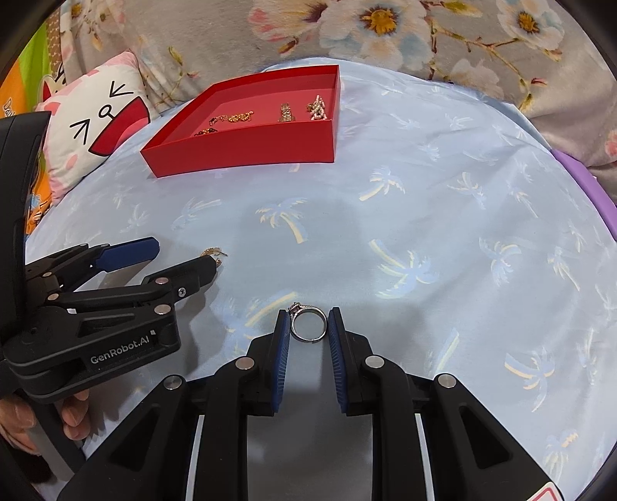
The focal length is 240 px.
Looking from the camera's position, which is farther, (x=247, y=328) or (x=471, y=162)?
(x=471, y=162)

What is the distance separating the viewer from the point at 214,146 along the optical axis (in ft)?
0.722

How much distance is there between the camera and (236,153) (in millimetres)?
228

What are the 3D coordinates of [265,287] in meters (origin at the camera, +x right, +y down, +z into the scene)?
(-0.028, 0.017, 0.146)

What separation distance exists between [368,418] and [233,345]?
0.082m

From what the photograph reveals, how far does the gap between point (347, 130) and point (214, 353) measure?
0.287 meters

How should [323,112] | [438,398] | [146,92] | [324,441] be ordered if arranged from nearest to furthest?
[438,398]
[324,441]
[323,112]
[146,92]

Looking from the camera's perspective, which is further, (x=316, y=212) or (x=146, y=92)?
(x=146, y=92)

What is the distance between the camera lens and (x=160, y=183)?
9.89 inches

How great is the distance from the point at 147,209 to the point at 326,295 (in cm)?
22.3

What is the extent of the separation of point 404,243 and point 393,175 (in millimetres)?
88

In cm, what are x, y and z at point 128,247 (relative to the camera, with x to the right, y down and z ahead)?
(-13.9, -0.9, 14.5)

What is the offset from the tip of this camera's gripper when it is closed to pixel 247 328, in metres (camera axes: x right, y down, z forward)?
(-0.037, 0.003, 0.001)

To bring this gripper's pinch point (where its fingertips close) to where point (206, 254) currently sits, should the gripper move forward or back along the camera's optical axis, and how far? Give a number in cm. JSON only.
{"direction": "forward", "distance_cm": 3.8}

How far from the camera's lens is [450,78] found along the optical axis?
32.0 centimetres

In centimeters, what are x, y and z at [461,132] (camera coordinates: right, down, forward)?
(21.5, -18.0, 25.3)

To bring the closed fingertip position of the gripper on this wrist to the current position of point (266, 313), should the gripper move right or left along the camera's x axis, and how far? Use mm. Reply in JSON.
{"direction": "left", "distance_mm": 27}

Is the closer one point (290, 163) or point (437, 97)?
point (290, 163)

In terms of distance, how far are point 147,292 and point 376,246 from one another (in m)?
0.138

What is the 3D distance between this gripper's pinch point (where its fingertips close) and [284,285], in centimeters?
3.1

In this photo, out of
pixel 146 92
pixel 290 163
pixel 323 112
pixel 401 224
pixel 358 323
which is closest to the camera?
pixel 358 323

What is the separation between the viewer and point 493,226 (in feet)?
0.521

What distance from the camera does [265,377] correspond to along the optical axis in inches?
2.84

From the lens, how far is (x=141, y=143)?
37.6cm

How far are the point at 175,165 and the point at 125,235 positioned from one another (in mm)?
108

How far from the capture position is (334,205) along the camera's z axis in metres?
0.187

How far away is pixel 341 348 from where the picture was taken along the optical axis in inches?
3.41
